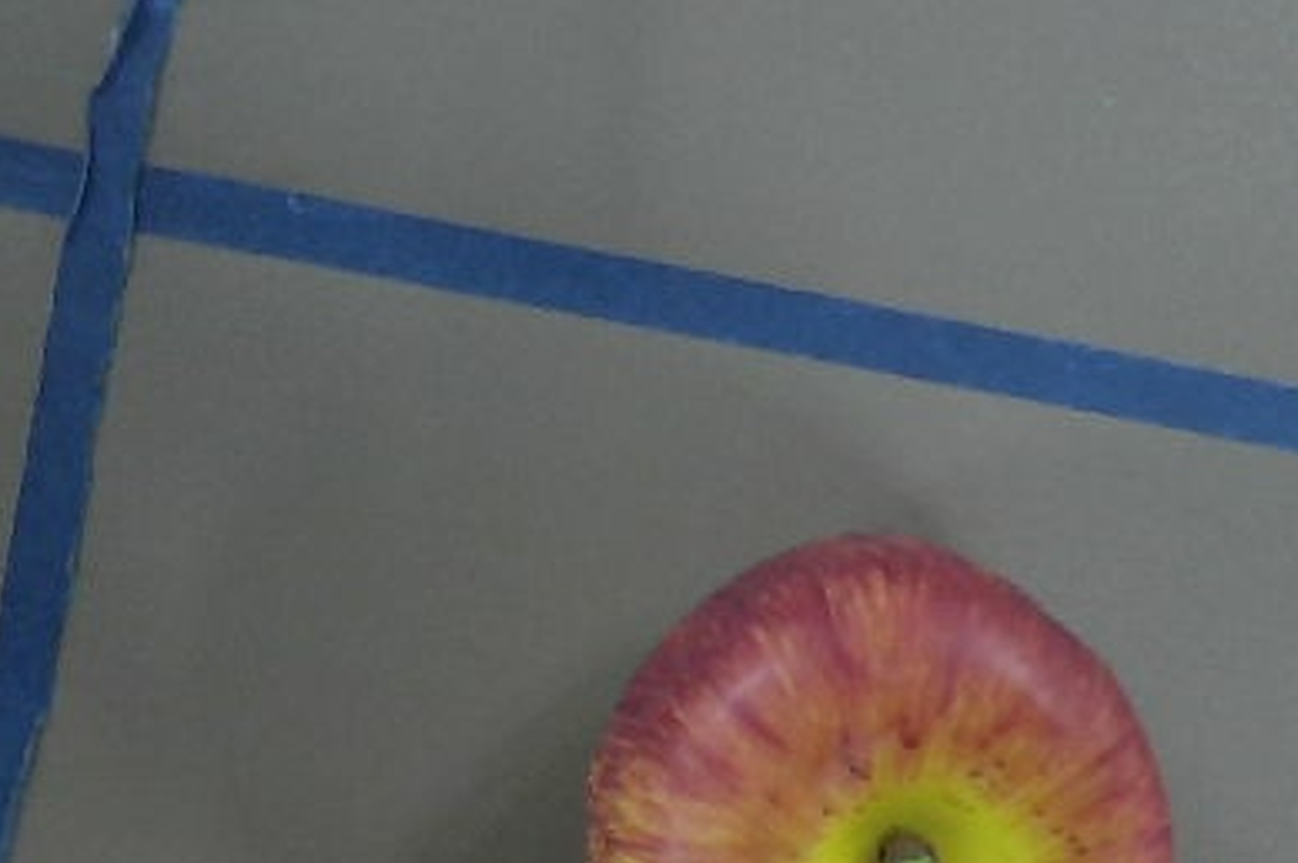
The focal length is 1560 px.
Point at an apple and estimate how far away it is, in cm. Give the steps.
Pixel: (881, 844)
Opposite edges: (590, 822), (1169, 822)
Span in pixels = 1169 − 590 = 579 px
Real span ≈ 6.1 cm
Depth = focal length × real span ÷ span in pixels = 1560 × 6.1 ÷ 579 = 16.4 cm
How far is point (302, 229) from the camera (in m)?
0.206
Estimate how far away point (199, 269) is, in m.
0.206
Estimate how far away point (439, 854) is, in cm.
21.1
